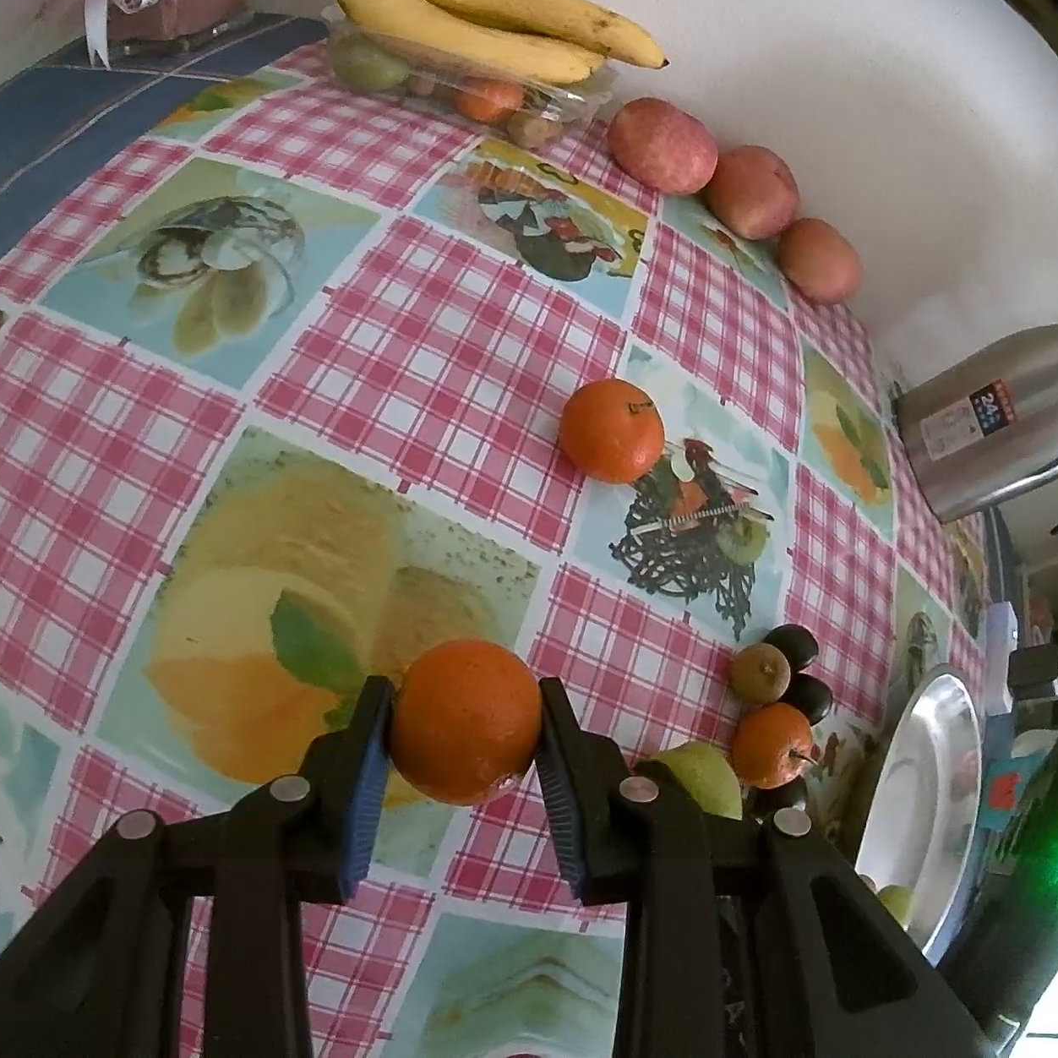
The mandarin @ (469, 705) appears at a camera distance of nine centimetres.
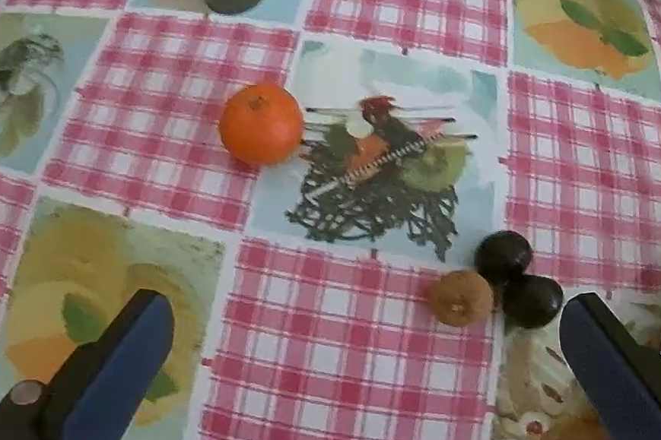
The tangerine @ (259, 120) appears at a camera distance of twenty centimetres.
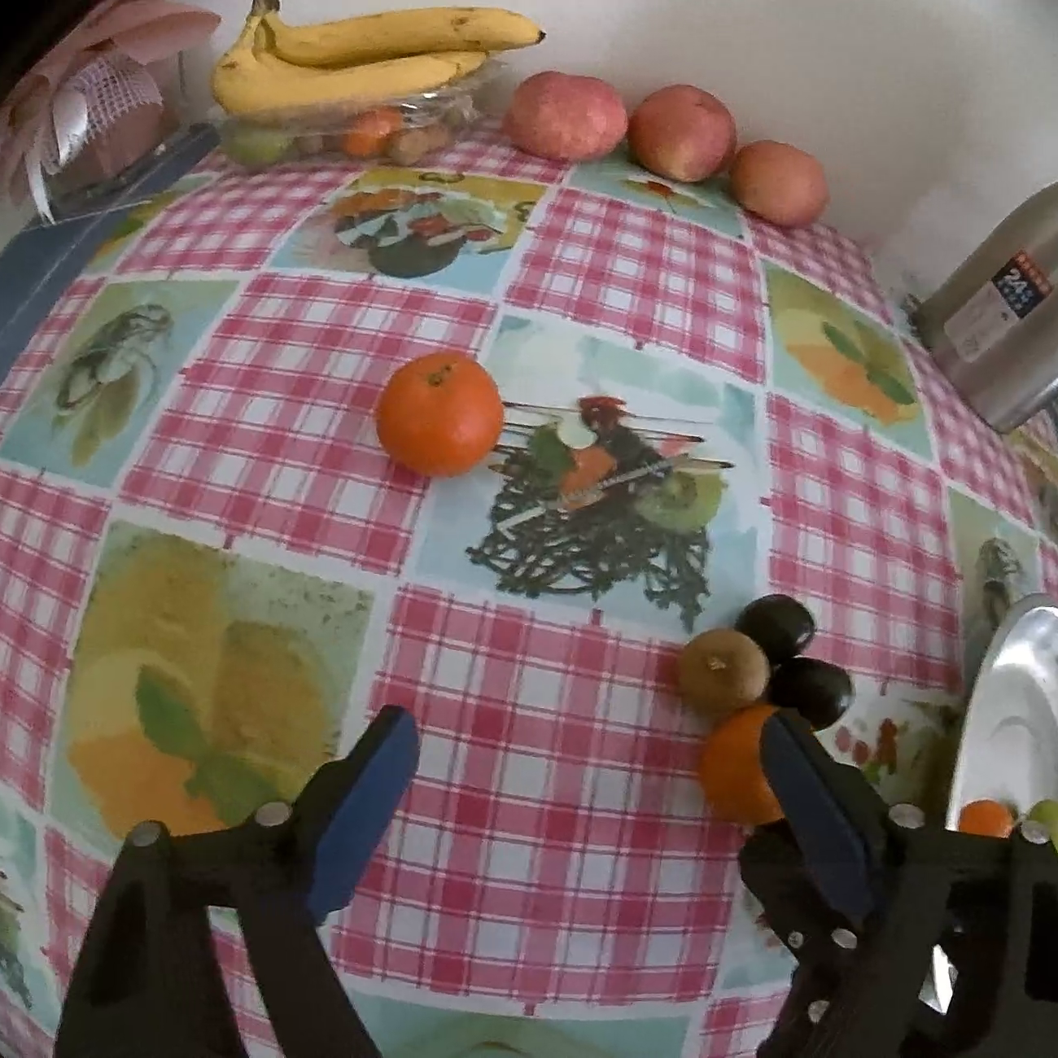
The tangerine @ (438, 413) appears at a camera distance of thirteen centimetres.
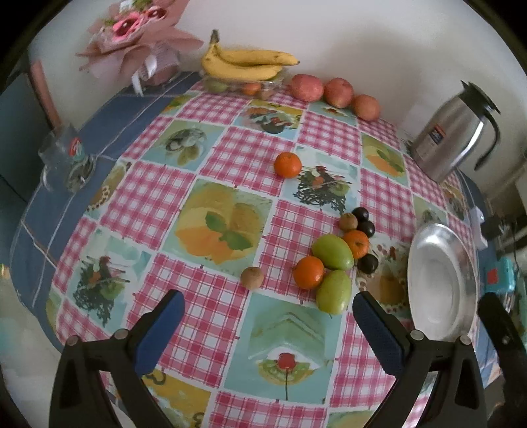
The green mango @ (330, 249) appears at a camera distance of twenty-two centimetres.
